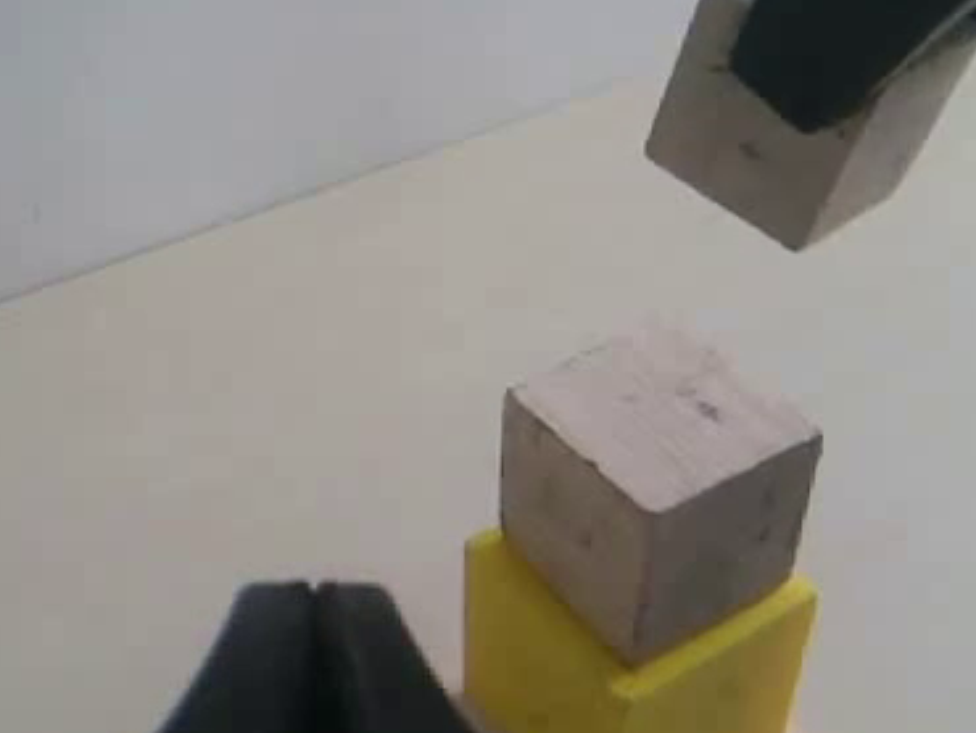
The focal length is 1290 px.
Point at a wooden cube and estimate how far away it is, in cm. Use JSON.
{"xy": [652, 478], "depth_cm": 27.6}
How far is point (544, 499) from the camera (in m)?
0.304
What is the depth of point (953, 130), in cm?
75.3
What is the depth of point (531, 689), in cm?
33.0
